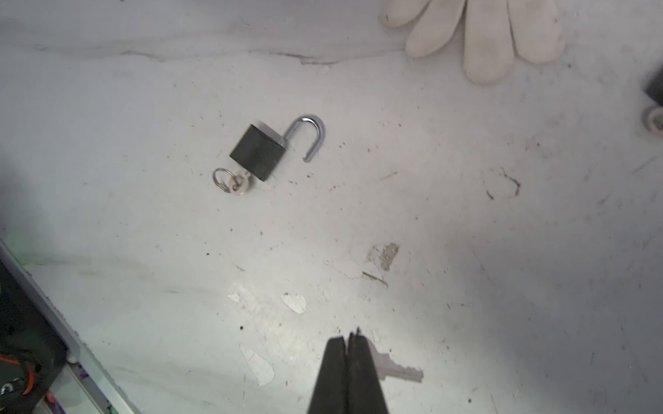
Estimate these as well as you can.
[request] For this image, is the camera closer to the spot at pixel <23, 388> or not, when compared with the small silver key @ <402, 371>?
[A] No
[B] Yes
[reply] A
[request] Estimate the distance between the camera and the spot at pixel <185, 158>.
[A] 242 millimeters
[B] 93 millimeters
[C] 150 millimeters
[D] 58 millimeters
[reply] A
[request] Quick one: depth of the spot at pixel <635, 69>?
[A] 176 millimeters
[B] 106 millimeters
[C] 292 millimeters
[D] 485 millimeters
[reply] A
[request] Depth estimate for the spot at pixel <400, 258>, please.
[A] 342 millimeters
[B] 598 millimeters
[C] 196 millimeters
[D] 112 millimeters
[reply] C
[request] please estimate depth for the spot at pixel <202, 174>
[A] 236 millimeters
[B] 385 millimeters
[reply] A
[request] Calculate the distance from the spot at pixel <202, 174> to the small silver key @ <402, 371>.
[A] 89 millimeters
[B] 195 millimeters
[reply] B
